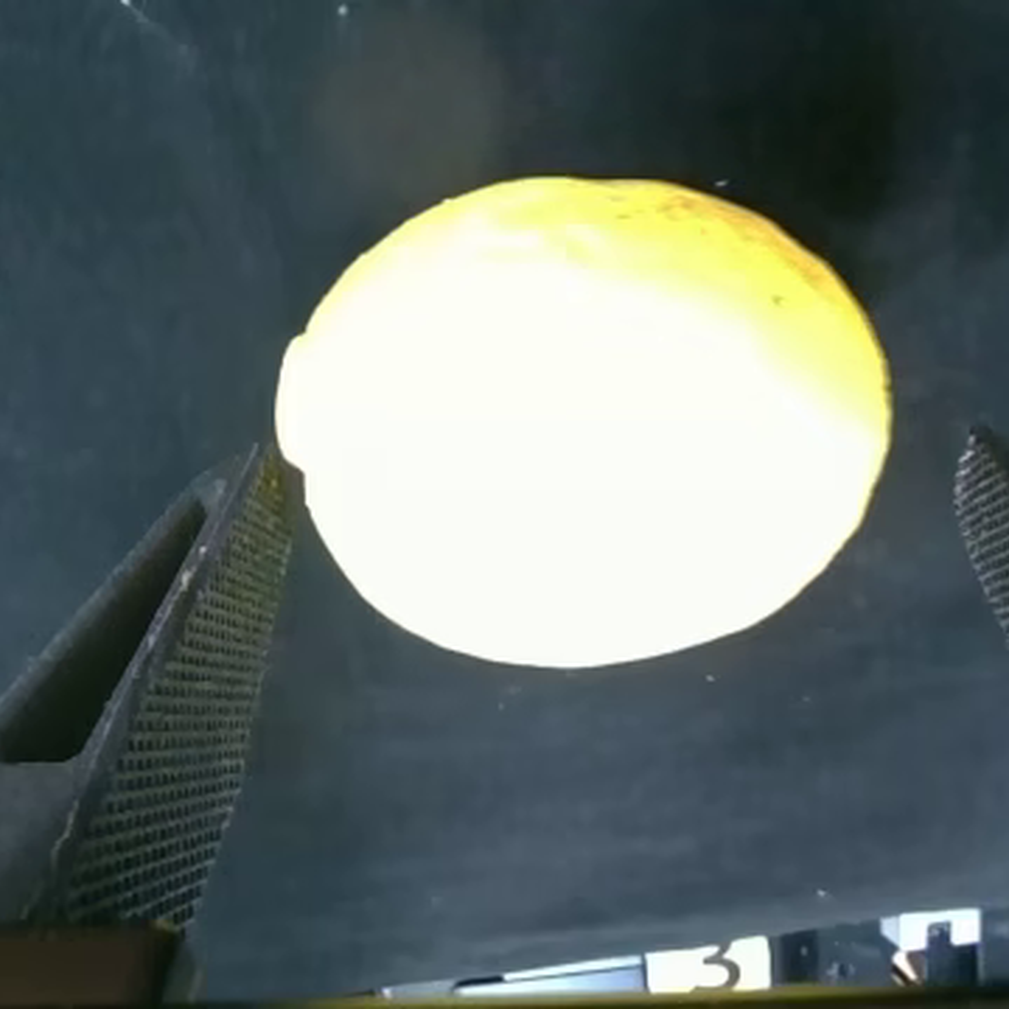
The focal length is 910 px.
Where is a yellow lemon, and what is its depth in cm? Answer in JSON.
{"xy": [581, 407], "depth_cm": 10.4}
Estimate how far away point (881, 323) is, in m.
0.147
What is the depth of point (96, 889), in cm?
7.0
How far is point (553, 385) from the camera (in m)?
0.103
